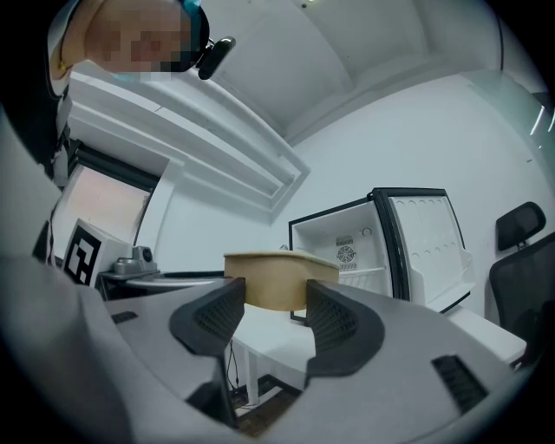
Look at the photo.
how far away is the point at (183, 218) from the camera in this shot
The estimated depth of the point at (183, 218) from the camera is 76.1 cm.
Of the fridge near (347, 246) and the container near (276, 280), which has the smaller depth?
Of the fridge near (347, 246) and the container near (276, 280), the shallower in depth is the container.
The point at (170, 238) nearer to the lens than the point at (241, 160)?
yes
Tell me the distance between the camera and the point at (223, 157).
Relative to the camera, the point at (223, 157) sits at a depth of 103.0 cm.
The point at (315, 161) — depth?
Along the camera's viewing axis, the point at (315, 161) is 117.1 cm out.
What depth would a depth sensor at the camera report for the point at (209, 185)?
The point at (209, 185) is at a depth of 97.2 cm.
Please tell me the depth of the point at (175, 235) as seen from the camera.
The camera is separated from the point at (175, 235) by 69.6 cm.
